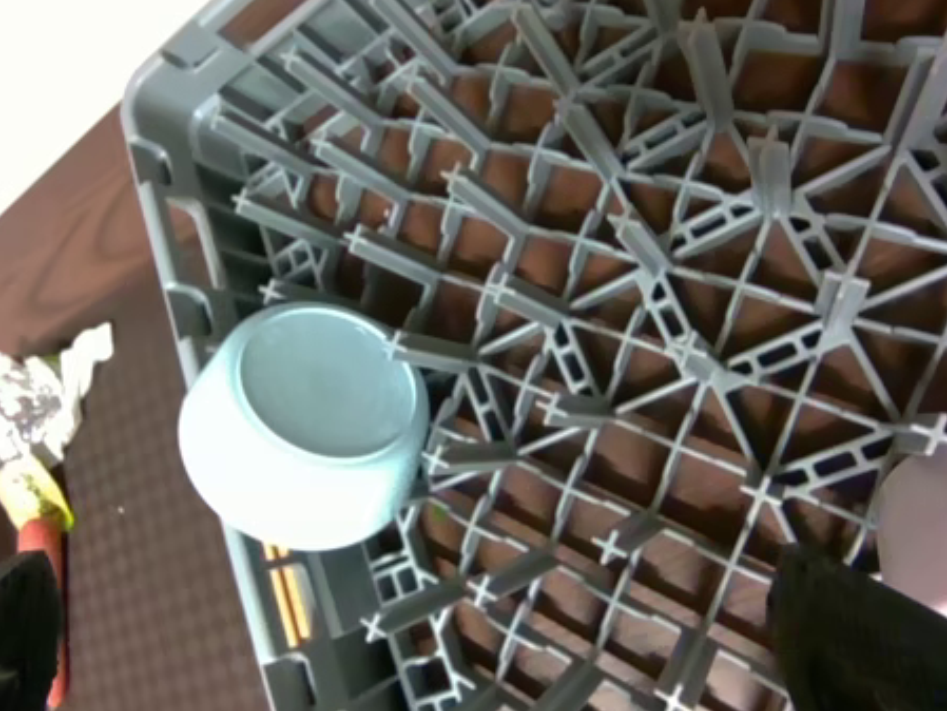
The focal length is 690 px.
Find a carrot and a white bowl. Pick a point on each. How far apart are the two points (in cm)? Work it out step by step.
Carrot: pixel (41, 532), depth ≈ 51.0 cm
White bowl: pixel (304, 414), depth ≈ 28.8 cm
Gap in the image plane ≈ 25.9 cm
Depth gap = 51.0 − 28.8 = 22.2 cm
Total distance = √(gap in the image plane² + depth gap²) = √(25.9² + 22.2²) = 34.1 cm
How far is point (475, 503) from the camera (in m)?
0.356
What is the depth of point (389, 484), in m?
0.299
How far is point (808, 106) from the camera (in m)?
0.288
